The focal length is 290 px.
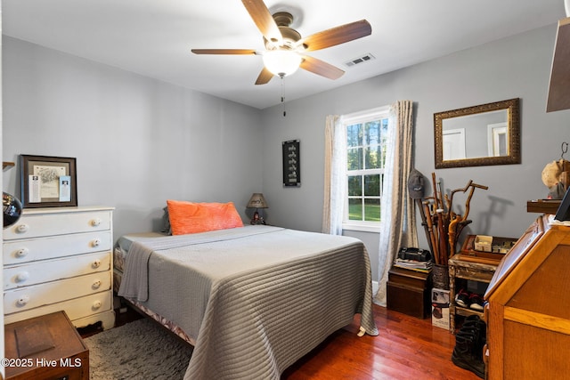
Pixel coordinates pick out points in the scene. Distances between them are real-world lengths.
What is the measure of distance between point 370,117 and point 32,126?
10.9 ft

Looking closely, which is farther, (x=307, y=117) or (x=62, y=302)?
(x=307, y=117)

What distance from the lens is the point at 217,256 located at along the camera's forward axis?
204 centimetres

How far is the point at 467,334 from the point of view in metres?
2.10

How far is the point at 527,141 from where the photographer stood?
7.90 feet

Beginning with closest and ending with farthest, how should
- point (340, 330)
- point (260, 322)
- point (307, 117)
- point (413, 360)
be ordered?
point (260, 322) < point (413, 360) < point (340, 330) < point (307, 117)

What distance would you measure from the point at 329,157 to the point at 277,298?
2.23 metres

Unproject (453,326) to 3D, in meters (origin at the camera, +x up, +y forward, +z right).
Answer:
(-1.13, 2.42, 1.40)

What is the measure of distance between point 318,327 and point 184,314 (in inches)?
35.7

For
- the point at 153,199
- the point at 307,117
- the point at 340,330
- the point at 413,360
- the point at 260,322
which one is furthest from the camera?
the point at 307,117

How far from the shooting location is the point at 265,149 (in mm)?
4504

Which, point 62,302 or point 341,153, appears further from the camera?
point 341,153

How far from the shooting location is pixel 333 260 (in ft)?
7.29

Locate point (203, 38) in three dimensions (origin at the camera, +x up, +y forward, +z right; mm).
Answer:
(1283, 2467, -691)

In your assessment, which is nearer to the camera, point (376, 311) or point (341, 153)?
point (376, 311)

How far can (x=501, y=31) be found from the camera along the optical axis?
240 centimetres

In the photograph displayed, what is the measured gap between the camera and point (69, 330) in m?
1.70

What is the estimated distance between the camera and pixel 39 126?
2.56 meters

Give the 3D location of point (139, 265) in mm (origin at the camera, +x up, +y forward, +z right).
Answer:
(-579, 2227, -1114)

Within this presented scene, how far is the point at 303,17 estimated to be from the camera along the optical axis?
2.17 m

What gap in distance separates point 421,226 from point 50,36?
378cm

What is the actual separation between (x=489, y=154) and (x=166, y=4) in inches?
113

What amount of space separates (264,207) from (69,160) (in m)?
2.28
